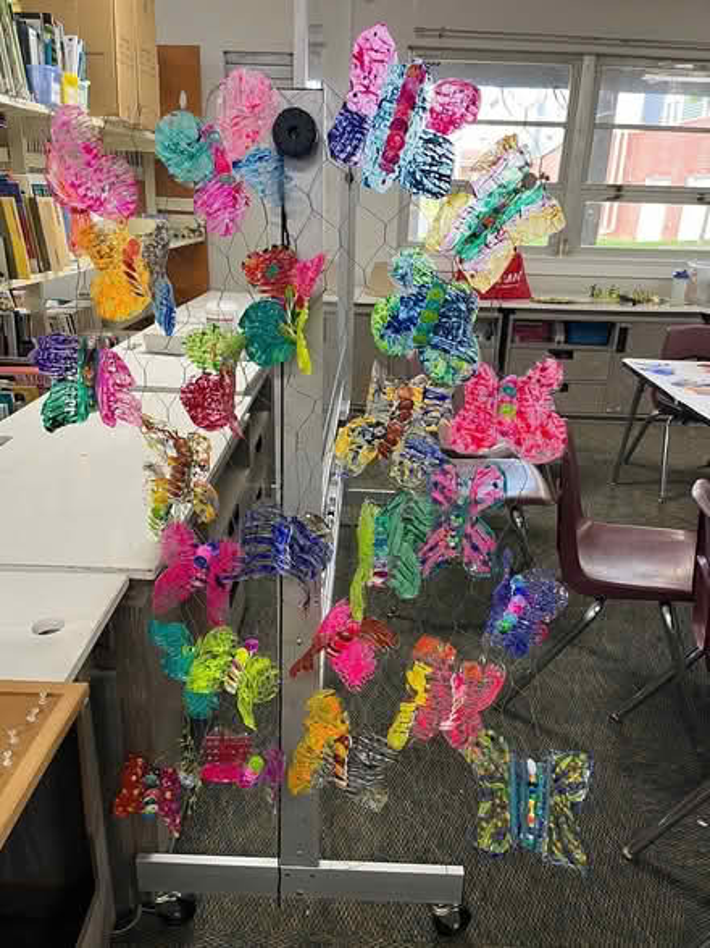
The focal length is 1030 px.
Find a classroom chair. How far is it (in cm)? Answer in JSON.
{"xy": [620, 578], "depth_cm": 266.4}
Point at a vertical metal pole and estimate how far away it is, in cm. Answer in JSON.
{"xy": [300, 485], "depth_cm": 182.8}
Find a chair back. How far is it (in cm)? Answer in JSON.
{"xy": [570, 517], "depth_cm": 259.2}
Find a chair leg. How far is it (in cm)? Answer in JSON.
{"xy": [678, 666], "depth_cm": 262.8}
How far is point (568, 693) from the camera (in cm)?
291.5
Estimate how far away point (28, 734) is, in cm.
165.8
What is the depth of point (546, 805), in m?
1.872
